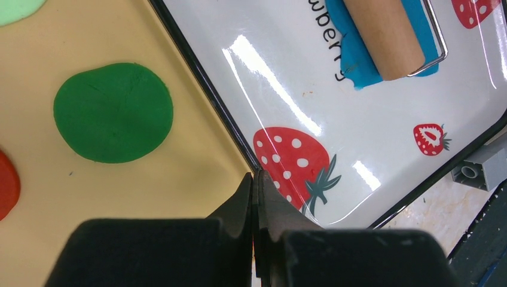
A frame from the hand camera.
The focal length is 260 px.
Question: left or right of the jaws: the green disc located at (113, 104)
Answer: left

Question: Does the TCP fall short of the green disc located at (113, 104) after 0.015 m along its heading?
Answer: yes

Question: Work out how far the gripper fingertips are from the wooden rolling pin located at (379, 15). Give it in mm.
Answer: 136 mm

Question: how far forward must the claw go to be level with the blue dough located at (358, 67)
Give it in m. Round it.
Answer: 0.10 m

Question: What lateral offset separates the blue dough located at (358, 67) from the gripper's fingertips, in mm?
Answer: 79 mm right

